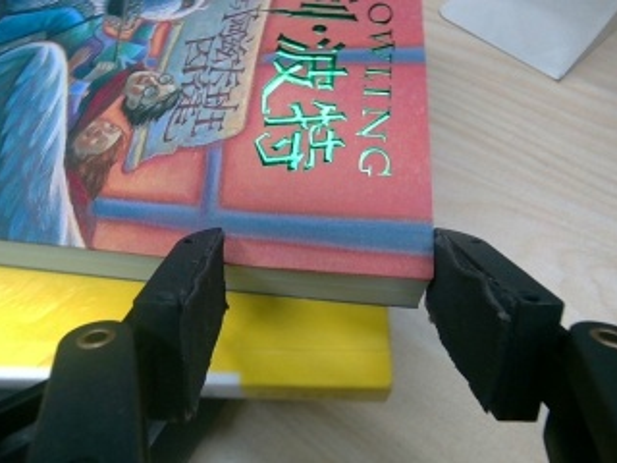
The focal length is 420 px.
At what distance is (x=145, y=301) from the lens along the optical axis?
0.213 ft

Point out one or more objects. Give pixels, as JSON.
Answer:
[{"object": "yellow book", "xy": [74, 319]}]

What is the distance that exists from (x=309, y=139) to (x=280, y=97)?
19 mm

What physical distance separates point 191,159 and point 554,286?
0.490 ft

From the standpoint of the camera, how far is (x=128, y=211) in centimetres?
10.0

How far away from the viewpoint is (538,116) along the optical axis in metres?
0.214

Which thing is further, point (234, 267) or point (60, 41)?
point (60, 41)

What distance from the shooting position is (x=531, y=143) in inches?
8.10

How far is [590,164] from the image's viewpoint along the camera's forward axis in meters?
0.200

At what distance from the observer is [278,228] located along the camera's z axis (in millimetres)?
97

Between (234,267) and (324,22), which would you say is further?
(324,22)

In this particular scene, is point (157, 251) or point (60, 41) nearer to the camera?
point (157, 251)

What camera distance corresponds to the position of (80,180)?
10.6 cm

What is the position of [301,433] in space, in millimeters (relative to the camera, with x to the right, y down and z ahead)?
(-2, 70, 145)

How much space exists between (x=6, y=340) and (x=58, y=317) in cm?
1.9

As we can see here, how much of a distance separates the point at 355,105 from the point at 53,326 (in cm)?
10.6

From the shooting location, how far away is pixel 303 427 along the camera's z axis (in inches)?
5.76

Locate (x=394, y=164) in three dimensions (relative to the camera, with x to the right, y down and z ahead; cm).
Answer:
(2.1, -1.6, 10.3)
